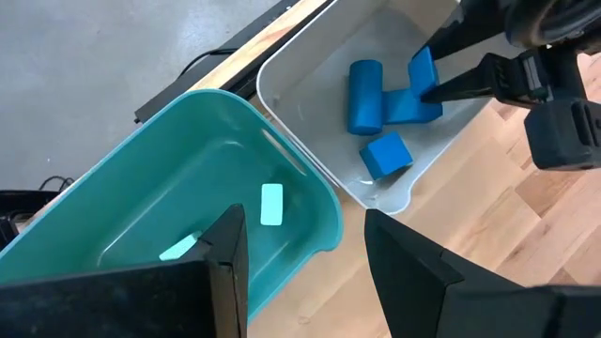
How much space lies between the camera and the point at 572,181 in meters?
0.302

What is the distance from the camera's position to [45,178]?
3.568ft

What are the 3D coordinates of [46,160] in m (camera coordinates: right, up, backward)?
(-0.932, 0.043, -1.095)

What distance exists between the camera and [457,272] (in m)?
0.063

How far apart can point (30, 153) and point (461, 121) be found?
4.599 ft

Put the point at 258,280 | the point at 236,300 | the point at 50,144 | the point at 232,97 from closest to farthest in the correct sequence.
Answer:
the point at 236,300 → the point at 232,97 → the point at 258,280 → the point at 50,144

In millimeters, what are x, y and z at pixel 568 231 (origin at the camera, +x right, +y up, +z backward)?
(261, -59, -296)

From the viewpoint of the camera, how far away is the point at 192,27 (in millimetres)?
1190

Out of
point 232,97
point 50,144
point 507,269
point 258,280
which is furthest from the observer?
point 50,144

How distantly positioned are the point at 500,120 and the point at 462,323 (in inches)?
12.37

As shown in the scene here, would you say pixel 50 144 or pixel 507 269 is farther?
pixel 50 144

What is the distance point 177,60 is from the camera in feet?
3.840

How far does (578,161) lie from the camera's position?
17.0cm

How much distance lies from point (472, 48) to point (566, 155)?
14.4cm

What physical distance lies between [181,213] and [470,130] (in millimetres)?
288

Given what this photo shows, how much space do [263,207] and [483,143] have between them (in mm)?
230

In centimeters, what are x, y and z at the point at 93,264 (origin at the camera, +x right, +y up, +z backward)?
(-17.8, -7.9, -25.6)

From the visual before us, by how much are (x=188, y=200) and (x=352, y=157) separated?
0.508 ft

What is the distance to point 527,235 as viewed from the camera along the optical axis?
11.51 inches

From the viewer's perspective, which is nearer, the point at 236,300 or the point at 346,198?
the point at 236,300

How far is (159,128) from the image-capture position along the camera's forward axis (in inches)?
8.20

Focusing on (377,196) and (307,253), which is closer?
(307,253)

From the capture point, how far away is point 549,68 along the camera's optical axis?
0.637 ft
